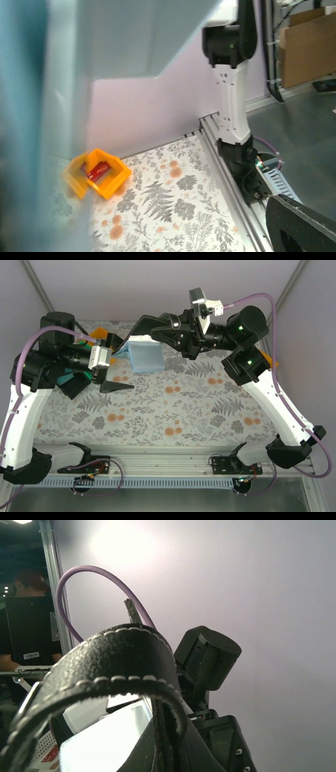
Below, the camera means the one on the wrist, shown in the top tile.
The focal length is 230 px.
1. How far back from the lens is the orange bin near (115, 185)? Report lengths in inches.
29.0
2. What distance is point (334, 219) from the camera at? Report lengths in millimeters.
501
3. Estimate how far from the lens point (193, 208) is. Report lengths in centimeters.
62.5
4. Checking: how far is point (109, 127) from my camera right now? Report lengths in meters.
0.874
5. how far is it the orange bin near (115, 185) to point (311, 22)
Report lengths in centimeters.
83.8
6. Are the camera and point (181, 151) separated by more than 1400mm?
No.
